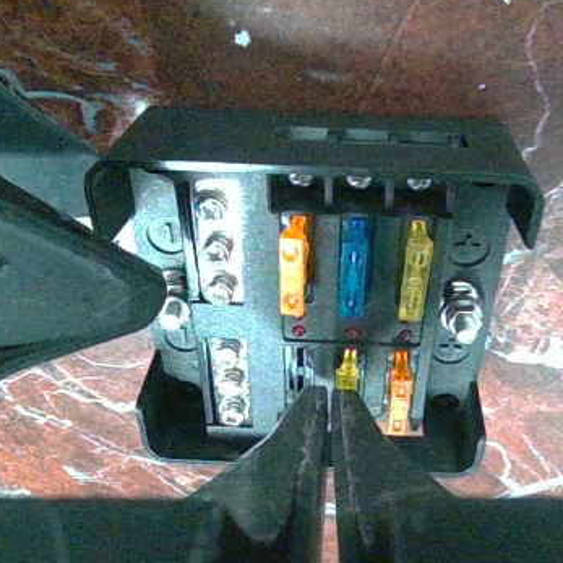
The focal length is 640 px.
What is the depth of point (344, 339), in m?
0.148
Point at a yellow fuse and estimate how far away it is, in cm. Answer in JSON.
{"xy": [417, 247], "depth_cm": 12.6}
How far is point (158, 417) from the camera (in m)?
0.167
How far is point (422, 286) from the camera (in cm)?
13.2
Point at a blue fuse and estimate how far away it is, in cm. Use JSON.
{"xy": [356, 247], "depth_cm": 12.7}
